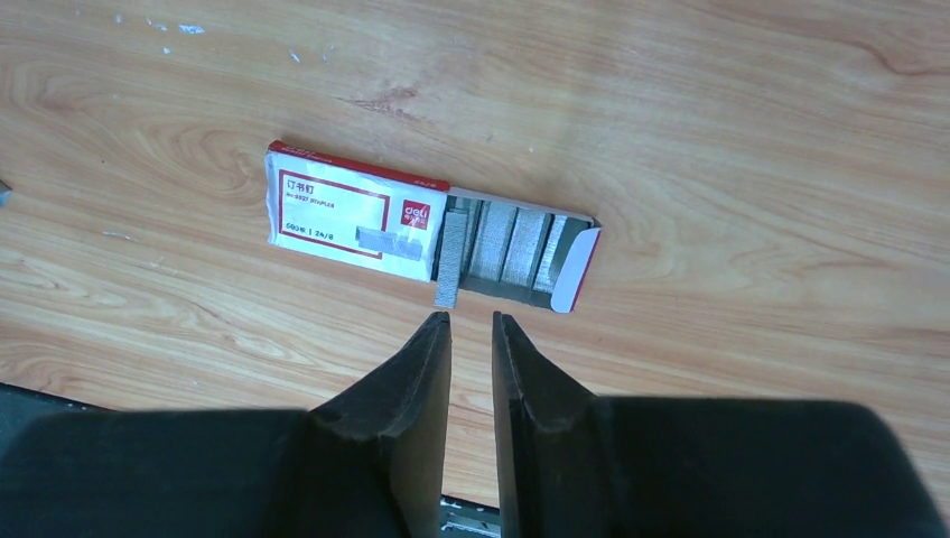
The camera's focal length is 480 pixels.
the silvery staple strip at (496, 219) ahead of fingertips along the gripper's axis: 1.8 in
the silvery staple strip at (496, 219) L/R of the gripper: right
